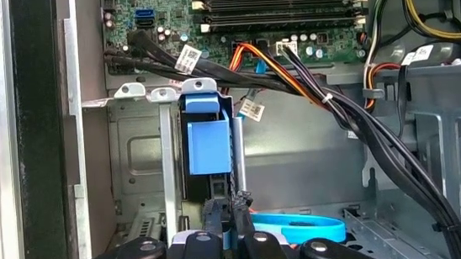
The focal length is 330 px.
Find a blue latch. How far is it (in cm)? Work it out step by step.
Pixel: (209, 145)
Edges: (206, 93), (211, 173)
Size in pixels = sqrt((211 - 206)**2 + (173 - 93)**2) = 80 px
Actual size ~ 4.0 cm
Depth = focal length * actual size / size in pixels = 330 * 4.0 / 80 = 16.5 cm
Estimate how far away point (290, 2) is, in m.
0.30
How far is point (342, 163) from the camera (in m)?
0.33
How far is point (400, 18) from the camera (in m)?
0.33
